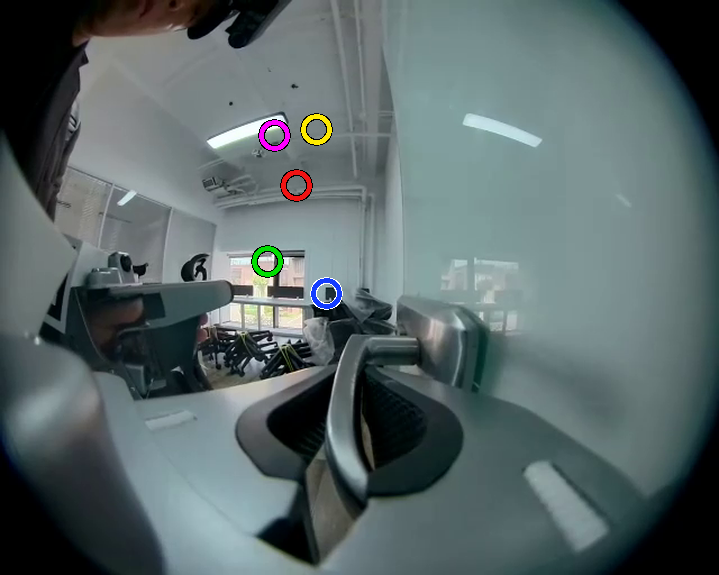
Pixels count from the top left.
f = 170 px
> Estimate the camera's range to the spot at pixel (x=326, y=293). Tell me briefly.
Maybe 10.6 feet.
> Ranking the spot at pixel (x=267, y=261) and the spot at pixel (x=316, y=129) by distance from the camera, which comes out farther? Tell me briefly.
The spot at pixel (x=267, y=261), by depth.
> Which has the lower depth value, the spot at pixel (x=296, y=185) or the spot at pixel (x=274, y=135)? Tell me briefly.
I'd say the spot at pixel (x=274, y=135).
